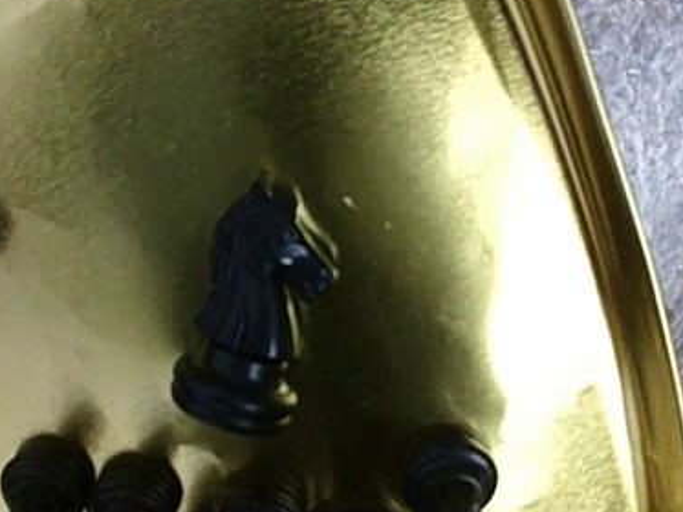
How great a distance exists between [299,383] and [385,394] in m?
0.013

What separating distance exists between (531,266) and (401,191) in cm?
2.2

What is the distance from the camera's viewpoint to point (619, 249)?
8.3 centimetres

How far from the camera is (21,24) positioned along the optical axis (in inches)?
3.05

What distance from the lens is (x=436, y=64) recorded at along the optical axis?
0.081 metres

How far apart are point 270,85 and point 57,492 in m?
0.072

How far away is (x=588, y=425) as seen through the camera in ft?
0.317

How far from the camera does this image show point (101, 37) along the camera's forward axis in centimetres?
7.9

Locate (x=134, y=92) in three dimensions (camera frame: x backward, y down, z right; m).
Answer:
(-0.081, -0.023, -0.028)

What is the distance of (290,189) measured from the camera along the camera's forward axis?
8.6 cm

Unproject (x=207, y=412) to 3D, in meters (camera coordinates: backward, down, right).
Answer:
(-0.078, 0.020, -0.017)

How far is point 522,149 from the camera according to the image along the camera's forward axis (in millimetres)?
84

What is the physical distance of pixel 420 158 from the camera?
85 mm

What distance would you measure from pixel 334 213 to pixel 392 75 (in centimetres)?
2.0

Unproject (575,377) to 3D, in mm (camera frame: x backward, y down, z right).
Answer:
(-94, 19, 37)

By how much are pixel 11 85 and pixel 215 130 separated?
0.031m

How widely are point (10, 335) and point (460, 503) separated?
7.5cm

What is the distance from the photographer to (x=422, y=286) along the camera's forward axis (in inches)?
3.54
